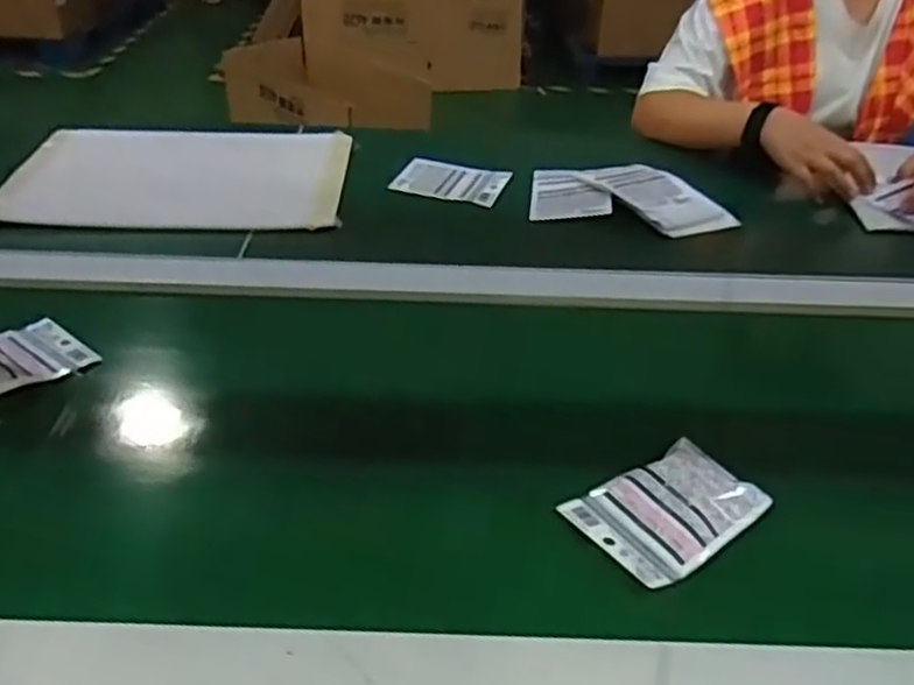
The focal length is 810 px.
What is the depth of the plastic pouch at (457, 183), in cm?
105.4
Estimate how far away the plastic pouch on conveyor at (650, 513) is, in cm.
60.4
